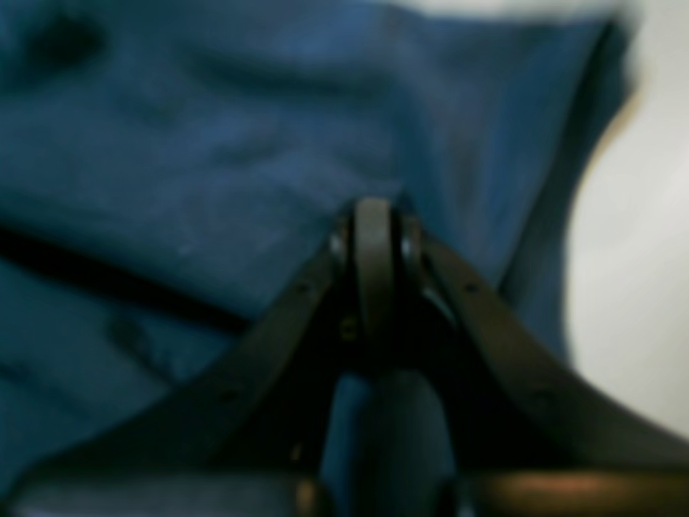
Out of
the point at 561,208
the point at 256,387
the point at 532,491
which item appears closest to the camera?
the point at 532,491

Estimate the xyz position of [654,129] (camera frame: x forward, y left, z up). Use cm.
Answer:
(13.9, -12.0, 5.0)

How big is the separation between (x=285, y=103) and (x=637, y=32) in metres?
0.14

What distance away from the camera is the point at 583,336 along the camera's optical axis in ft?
0.43

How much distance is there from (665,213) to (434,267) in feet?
0.36

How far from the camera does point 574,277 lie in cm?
13.3

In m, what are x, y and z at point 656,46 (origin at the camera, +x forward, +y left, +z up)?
(0.144, -0.126, 0.086)

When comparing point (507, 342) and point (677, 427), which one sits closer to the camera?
point (507, 342)

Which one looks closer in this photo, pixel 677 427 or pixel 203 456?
pixel 203 456

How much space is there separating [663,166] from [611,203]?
0.03 metres

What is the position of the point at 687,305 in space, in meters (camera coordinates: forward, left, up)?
(0.130, -0.125, -0.017)

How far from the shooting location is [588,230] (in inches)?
5.32

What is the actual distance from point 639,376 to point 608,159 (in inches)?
3.15

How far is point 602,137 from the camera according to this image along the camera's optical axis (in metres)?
0.14

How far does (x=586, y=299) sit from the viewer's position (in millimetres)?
132

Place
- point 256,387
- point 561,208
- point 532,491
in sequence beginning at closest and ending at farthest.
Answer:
1. point 532,491
2. point 256,387
3. point 561,208

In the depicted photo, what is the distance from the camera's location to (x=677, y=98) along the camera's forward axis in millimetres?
141

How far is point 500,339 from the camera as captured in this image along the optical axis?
66 mm

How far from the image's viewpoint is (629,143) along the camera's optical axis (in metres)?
0.14

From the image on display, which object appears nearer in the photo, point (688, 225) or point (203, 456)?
point (203, 456)

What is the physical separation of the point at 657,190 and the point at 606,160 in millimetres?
23

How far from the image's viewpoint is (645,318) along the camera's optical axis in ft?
0.43
